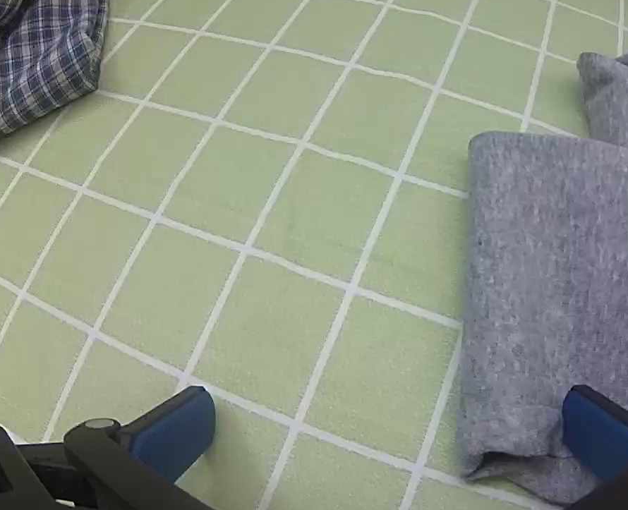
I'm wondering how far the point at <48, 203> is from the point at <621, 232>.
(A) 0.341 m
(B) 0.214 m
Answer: B
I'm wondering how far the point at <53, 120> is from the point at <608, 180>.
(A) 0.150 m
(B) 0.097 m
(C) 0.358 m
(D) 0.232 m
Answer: D
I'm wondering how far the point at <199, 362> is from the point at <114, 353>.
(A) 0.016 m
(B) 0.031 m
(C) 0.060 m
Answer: B
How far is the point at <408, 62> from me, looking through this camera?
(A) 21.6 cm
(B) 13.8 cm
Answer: A
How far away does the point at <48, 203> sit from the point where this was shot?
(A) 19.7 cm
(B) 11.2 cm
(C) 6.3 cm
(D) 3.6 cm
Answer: A
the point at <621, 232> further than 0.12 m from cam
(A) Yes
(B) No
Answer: A
